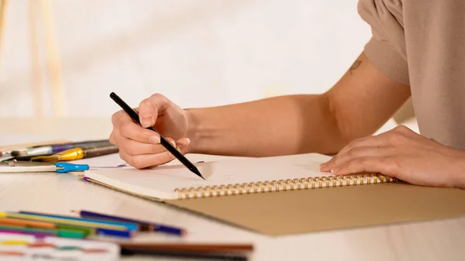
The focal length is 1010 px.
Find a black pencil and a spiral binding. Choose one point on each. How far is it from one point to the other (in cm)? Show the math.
Black pencil: at (161, 138), depth ≈ 124.1 cm
Spiral binding: at (283, 186), depth ≈ 109.8 cm
Gap across the image ≈ 15.1 cm
Depth gap = 124.1 − 109.8 = 14.3 cm
Distance = √(gap across the image² + depth gap²) = √(15.1² + 14.3²) = 20.8 cm
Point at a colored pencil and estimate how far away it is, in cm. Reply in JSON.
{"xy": [114, 223], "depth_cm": 92.0}
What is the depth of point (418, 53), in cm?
145.6
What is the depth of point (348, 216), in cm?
97.5
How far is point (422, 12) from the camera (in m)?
1.44
